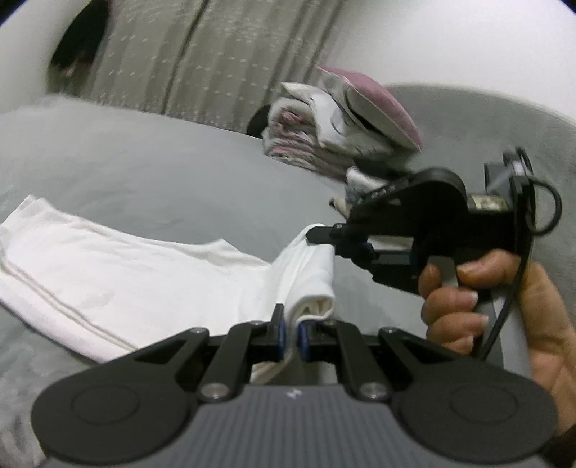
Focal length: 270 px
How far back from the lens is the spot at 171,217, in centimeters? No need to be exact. The spot at 171,217 sits about 34 centimeters away.
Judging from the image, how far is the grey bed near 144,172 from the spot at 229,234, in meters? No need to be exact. Just about 0.25 meters.
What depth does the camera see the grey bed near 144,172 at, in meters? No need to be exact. About 0.44 meters.
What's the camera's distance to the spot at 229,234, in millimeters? Maybe 352 millimeters.
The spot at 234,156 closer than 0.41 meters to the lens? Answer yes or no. no
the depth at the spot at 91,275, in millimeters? Maybe 184 millimeters.
